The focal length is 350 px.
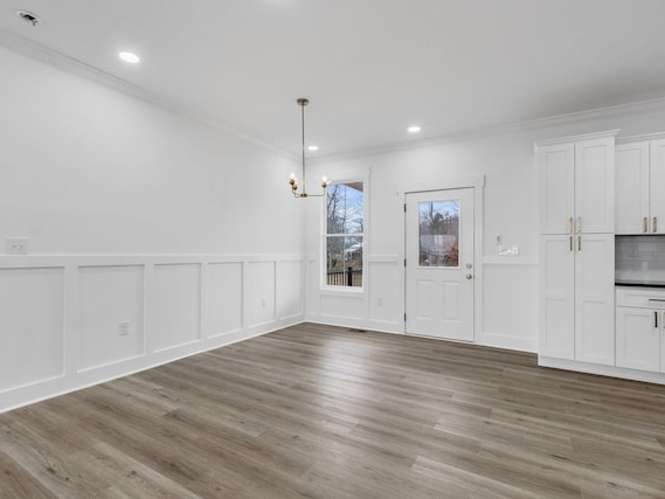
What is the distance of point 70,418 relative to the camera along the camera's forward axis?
2466mm

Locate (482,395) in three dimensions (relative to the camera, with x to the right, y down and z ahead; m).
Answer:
(1.27, 1.25, 3.03)

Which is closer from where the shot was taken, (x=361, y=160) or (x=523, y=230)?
(x=523, y=230)

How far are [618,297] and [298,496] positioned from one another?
11.9ft

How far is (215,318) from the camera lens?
173 inches

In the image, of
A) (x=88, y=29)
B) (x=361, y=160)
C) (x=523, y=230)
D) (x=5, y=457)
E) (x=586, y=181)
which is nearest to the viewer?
(x=5, y=457)

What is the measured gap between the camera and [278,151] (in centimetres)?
552

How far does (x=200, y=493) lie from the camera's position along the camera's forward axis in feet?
5.70

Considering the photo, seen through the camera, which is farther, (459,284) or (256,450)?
(459,284)

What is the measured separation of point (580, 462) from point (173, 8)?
12.6 ft

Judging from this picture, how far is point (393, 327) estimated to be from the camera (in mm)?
5349

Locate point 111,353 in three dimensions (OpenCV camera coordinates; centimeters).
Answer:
(-210, 99, 326)

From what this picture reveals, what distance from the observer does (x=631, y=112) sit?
12.9 feet

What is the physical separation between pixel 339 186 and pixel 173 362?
370 centimetres

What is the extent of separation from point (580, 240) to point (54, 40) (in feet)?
16.9

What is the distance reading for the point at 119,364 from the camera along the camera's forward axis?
3.32 meters

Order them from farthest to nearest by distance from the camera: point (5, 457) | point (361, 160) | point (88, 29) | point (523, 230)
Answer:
point (361, 160)
point (523, 230)
point (88, 29)
point (5, 457)

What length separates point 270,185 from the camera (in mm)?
5390

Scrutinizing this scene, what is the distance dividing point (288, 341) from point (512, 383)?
2.68 metres

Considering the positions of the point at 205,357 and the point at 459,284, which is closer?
the point at 205,357

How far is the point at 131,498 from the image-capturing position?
1.69 meters

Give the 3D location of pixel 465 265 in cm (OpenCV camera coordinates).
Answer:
(182, 23, 486)

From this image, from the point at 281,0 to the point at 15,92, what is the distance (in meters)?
2.22
